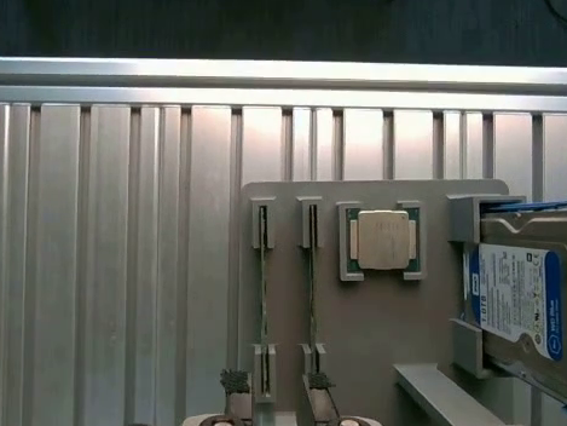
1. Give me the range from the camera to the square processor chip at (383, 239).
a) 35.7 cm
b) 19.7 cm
a
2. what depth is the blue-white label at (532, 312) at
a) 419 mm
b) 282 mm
b
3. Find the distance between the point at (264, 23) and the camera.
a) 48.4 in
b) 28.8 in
a
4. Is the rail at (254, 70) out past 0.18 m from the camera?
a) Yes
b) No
a
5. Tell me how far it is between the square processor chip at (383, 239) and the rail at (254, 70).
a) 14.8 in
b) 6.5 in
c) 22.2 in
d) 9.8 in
b
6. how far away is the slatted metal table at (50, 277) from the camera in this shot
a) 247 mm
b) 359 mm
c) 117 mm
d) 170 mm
b
